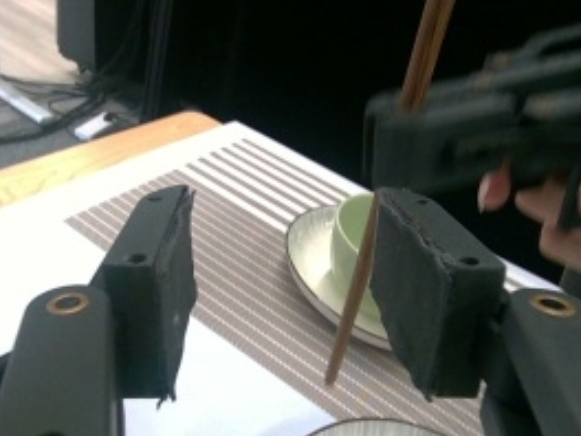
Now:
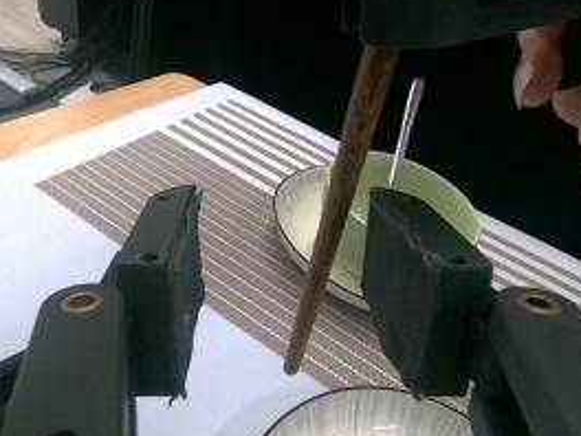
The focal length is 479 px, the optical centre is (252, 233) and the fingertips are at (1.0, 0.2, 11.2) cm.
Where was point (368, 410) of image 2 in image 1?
out of view
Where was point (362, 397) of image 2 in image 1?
[369, 428]
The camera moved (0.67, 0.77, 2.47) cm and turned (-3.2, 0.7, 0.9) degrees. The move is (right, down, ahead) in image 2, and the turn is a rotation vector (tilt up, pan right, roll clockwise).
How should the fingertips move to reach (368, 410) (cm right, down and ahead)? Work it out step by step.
Match in image 1: out of view, so can't triangulate
Depth by eye: about 26.0 cm
Right of the camera = (x - centre x) * depth / focal length = (368 - 252) * 26.0 / 479 = 6.3 cm
Down from the camera = (y - centre y) * depth / focal length = (410 - 233) * 26.0 / 479 = 9.6 cm
From the fingertips = (right, down, depth) - fingertips = (6.3, 9.6, 26.0) - (1.0, 0.2, 11.2) = (5.3, 9.4, 14.8) cm
Between the fingers? no
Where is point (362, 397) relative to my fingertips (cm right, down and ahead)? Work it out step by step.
Match in image 1: (369, 428)
Lens distortion: small
Corrected for the turn = (369, 428) rotated by (3.2, -0.7, -0.9) degrees = (363, 395)
Disparity in y = 395 - 397 = -2 px, too small to triangulate
Depth by eye: about 25.7 cm
Right of the camera = (x - centre x) * depth / focal length = (362 - 252) * 25.7 / 479 = 5.9 cm
Down from the camera = (y - centre y) * depth / focal length = (397 - 233) * 25.7 / 479 = 8.8 cm
From the fingertips = (right, down, depth) - fingertips = (5.9, 8.8, 25.7) - (1.0, 0.2, 11.2) = (4.9, 8.6, 14.5) cm
Between the fingers? no
